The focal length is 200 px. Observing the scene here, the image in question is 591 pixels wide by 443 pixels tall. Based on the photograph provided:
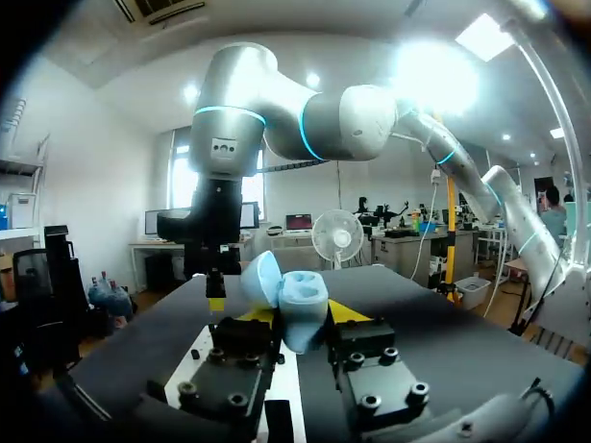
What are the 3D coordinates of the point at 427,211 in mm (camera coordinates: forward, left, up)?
(2222, -1700, 133)

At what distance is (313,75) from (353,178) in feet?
5.009

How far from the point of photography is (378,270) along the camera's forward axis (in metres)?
0.634

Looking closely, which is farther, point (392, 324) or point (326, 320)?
point (392, 324)

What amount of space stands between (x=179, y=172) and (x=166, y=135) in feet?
2.432

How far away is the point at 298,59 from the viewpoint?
1.654m

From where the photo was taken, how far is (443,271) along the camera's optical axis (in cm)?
138.6

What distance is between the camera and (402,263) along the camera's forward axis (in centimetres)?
143.3

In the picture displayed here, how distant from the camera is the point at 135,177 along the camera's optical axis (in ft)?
7.206

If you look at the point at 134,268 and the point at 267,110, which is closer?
the point at 267,110

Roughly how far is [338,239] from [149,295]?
2515mm

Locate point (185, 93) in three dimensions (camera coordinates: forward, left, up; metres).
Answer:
(1.888, 1.384, 1.603)

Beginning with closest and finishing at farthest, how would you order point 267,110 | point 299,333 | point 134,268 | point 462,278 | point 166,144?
1. point 299,333
2. point 267,110
3. point 462,278
4. point 134,268
5. point 166,144

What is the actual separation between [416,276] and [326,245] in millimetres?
954

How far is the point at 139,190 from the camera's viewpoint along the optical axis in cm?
229.3

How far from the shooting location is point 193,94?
1.950m

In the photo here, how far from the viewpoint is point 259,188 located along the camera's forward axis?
284.0cm

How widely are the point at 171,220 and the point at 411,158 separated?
11.161ft

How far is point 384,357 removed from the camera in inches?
2.33

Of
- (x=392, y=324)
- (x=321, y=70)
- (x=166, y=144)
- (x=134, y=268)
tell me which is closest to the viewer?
(x=392, y=324)

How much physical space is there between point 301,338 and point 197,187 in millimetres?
205

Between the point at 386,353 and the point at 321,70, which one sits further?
the point at 321,70

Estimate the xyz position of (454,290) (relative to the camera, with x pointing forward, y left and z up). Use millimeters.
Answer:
(729, -781, -340)
